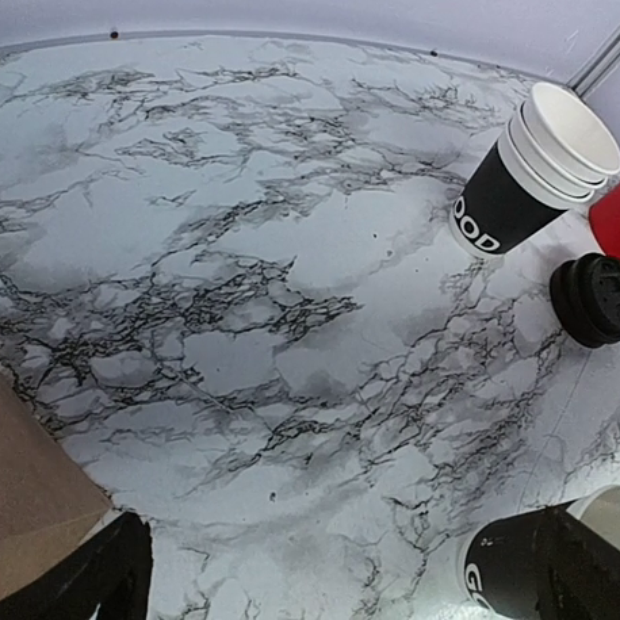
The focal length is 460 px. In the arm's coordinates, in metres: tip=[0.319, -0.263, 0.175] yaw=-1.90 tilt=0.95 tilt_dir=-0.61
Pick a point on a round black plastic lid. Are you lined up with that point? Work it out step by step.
Round black plastic lid: pixel (593, 299)
Spot straight below the gripper: (238, 525)
Gap right in the image ≈ 0.285 m
Gap up in the image ≈ 0.167 m
Image right, in the arm's axes = (cos(yaw), sin(yaw)) = (cos(-1.90), sin(-1.90)) = (-0.323, -0.946)
Image up, in the arm's axes = (-sin(yaw), cos(yaw)) = (0.946, -0.323)
Move = gap right × image right + gap up × image up = 0.285 × (-0.323, -0.946) + 0.167 × (0.946, -0.323) = (0.066, -0.324) m
Target = tip + move = (0.319, -0.263) + (0.066, -0.324) = (0.385, -0.587) m
Distance to move = √(0.066² + (-0.324)²) = 0.331 m
Lined up (within 0.02 m)? 0.331 ≥ 0.02, so no
